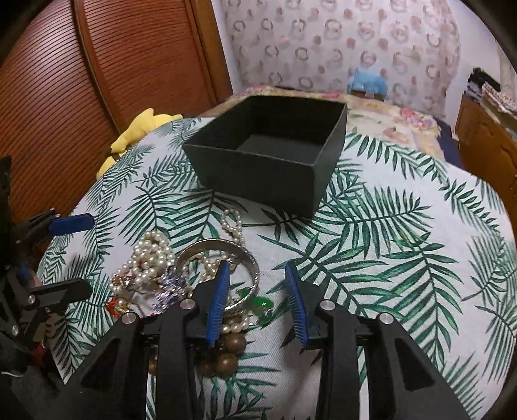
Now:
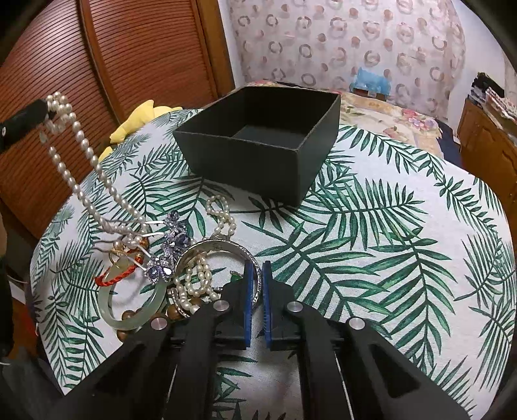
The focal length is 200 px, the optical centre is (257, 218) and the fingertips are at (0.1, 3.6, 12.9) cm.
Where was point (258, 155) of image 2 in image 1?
[272, 170]
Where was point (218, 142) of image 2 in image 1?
[231, 156]
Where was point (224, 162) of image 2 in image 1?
[238, 176]
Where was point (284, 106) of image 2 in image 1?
[291, 116]
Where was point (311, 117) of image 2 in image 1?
[318, 126]
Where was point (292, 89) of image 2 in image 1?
[298, 97]
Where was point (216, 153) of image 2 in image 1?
[230, 166]
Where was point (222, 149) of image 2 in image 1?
[235, 163]
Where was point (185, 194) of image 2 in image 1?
[197, 208]
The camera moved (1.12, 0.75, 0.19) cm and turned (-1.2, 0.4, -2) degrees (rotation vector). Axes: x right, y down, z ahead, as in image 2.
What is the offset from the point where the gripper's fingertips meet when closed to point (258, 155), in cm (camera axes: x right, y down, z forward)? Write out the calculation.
Same point in image 1: (272, 170)
Lens distortion: too large to triangulate
Depth ≈ 13.5 cm
Right of the camera = (x − centre x) × depth ÷ focal length = (258 − 257) × 13.5 ÷ 200 = 0.1 cm
Down from the camera = (y − centre y) × depth ÷ focal length = (155 − 218) × 13.5 ÷ 200 = -4.3 cm
Offset = (right, down, depth) − fingertips = (0.1, -4.3, 13.5) − (0.1, 3.6, 12.9) = (0.0, -7.9, 0.6) cm
If I closed now, would that point be between the fingertips? no
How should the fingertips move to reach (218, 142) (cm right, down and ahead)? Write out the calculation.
Same point in image 1: (231, 156)
Lens distortion: too large to triangulate
Depth ≈ 14.6 cm
Right of the camera ≈ -3.1 cm
Down from the camera ≈ -5.9 cm
Offset = (right, down, depth) − fingertips = (-3.1, -5.9, 14.6) − (0.1, 3.6, 12.9) = (-3.2, -9.5, 1.7) cm
If I closed now, would that point be between the fingertips? no
